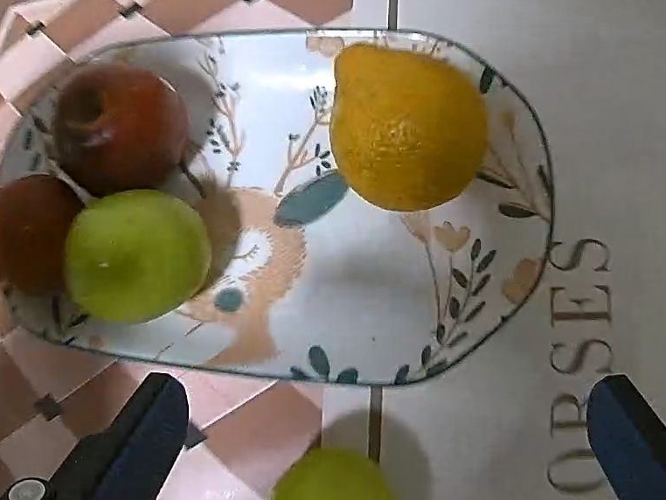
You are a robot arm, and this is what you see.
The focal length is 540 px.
Would it be wrong to deny that the green apple at column 138, row 246 is to the right of the lemon at column 405, row 116, from the camera's perspective?
no
If y grows downward from the top of the photo, does the green apple at column 138, row 246 have a smaller y than the brown fruit at column 119, row 120?
no
Numbering them 1 and 2 from the right in this photo, which gets number 1, the lemon at column 405, row 116 or the brown fruit at column 119, row 120?
the lemon
